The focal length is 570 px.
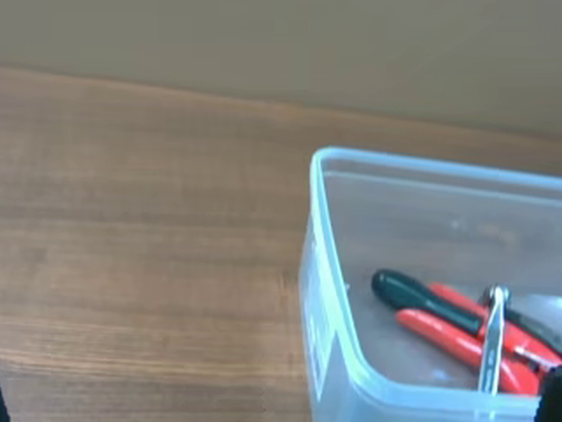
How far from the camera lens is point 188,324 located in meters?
0.349

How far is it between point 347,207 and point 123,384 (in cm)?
17.2

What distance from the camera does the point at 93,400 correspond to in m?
0.296

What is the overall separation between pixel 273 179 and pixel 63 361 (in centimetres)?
24.7

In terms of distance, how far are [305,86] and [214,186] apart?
0.696 ft

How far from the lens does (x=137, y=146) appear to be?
0.504m

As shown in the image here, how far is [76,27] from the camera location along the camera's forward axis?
1.873 feet

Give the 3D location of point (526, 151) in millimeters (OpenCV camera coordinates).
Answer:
(281, -69, 651)

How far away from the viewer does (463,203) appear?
1.243ft

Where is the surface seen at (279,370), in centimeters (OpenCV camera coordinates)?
(-0.1, 9.3, 33.4)

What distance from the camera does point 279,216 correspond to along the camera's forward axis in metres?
0.458

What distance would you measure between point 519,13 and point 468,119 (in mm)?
132

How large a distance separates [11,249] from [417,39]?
0.457 m

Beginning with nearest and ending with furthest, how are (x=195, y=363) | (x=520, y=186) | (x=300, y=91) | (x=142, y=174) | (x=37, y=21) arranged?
(x=195, y=363), (x=520, y=186), (x=142, y=174), (x=37, y=21), (x=300, y=91)

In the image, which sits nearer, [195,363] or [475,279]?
[195,363]

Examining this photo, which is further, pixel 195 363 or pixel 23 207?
pixel 23 207

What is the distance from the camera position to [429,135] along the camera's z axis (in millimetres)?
638

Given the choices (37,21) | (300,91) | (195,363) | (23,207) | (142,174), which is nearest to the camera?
(195,363)

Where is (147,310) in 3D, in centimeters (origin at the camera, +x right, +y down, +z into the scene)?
(-8.2, 6.1, 35.2)

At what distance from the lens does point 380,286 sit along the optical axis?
0.388 m

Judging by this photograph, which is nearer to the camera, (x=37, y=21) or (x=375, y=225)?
(x=375, y=225)

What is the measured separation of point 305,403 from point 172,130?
1.014 ft

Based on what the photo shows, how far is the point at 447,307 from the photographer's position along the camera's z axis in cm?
37.1
